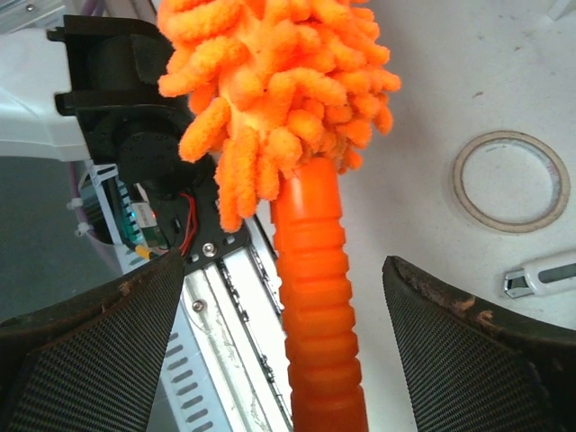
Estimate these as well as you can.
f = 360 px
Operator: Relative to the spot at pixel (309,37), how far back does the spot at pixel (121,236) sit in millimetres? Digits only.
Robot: 225
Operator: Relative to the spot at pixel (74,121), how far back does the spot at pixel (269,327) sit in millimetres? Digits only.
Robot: 98
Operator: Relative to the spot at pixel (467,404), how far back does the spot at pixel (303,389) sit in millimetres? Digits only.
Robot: 23
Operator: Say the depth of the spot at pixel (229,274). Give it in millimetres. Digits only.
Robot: 312
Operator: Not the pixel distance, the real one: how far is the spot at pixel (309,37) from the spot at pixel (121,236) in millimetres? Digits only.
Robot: 282
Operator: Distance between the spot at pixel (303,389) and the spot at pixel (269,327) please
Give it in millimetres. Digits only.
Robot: 199
